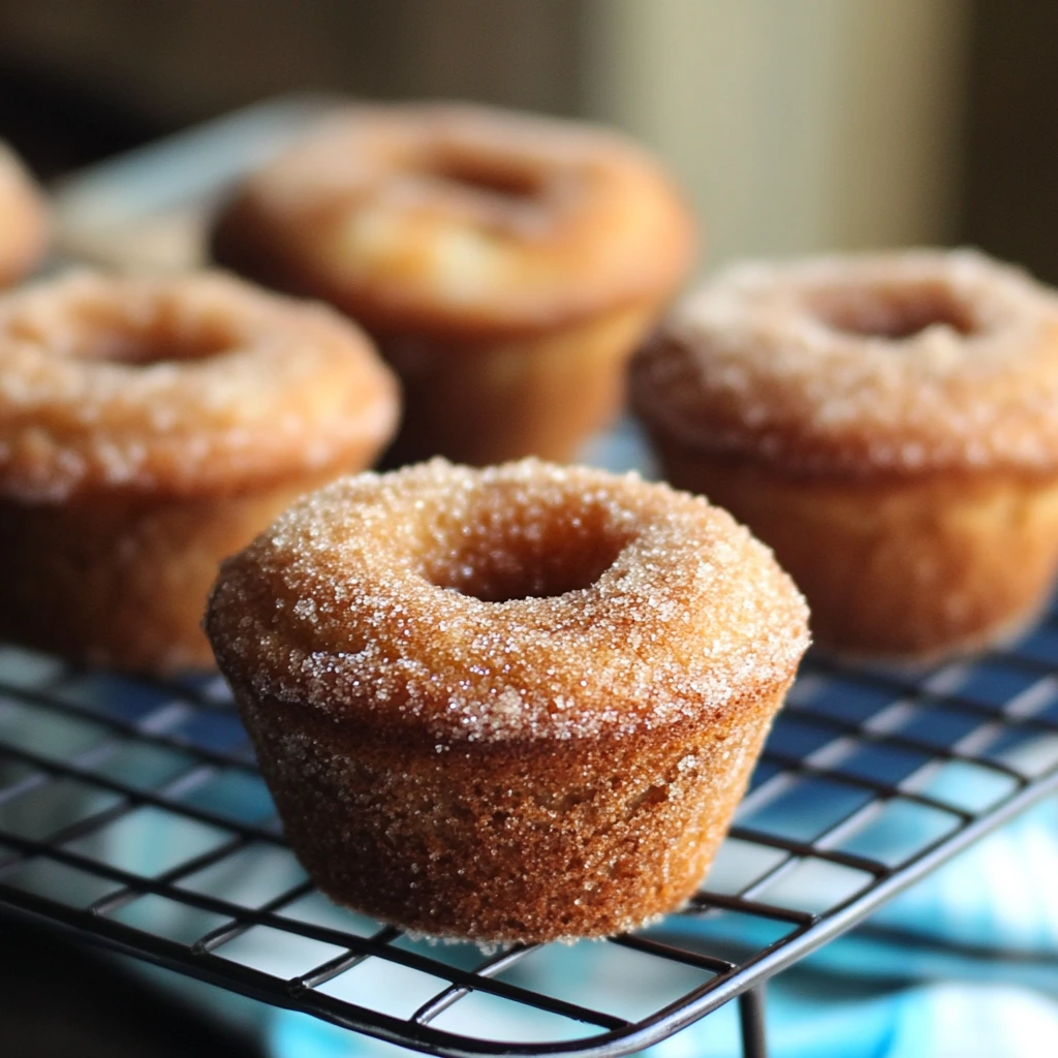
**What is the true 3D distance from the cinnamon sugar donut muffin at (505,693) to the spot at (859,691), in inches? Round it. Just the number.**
4

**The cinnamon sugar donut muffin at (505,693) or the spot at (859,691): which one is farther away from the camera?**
spot at (859,691)

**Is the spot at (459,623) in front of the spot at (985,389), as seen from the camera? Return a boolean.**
True

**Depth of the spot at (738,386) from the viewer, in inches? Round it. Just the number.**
14

